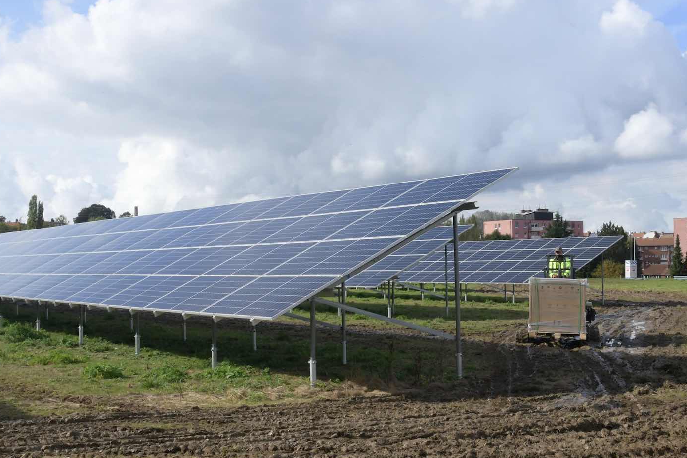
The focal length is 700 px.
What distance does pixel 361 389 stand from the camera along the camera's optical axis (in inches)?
679

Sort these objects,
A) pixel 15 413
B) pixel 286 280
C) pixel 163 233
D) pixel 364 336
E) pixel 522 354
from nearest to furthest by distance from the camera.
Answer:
pixel 15 413 → pixel 286 280 → pixel 522 354 → pixel 364 336 → pixel 163 233

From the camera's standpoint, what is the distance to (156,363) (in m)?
21.9

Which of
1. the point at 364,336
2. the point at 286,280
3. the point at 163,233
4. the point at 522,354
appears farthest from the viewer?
the point at 163,233

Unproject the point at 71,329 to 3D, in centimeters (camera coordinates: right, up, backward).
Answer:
(-1211, -448, -3154)

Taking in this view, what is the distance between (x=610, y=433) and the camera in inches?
496

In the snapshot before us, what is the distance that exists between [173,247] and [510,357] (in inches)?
567

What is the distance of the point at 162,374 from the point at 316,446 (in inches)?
357

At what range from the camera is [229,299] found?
1840cm

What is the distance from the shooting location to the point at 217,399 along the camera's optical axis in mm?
16744

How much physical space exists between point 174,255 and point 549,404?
16.4m

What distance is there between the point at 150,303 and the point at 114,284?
5504 mm

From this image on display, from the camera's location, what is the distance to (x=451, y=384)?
1826cm

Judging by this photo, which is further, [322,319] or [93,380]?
[322,319]

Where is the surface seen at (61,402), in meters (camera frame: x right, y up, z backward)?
(-6.50, -4.00, -16.28)

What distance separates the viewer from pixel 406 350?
24.3 meters

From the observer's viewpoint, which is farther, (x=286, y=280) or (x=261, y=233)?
(x=261, y=233)

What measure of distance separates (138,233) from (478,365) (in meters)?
22.1

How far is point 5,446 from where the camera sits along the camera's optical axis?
11.7m

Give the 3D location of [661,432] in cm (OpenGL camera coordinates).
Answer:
(579, -370, -1261)

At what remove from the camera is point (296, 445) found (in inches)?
465

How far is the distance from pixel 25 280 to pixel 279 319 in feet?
40.3
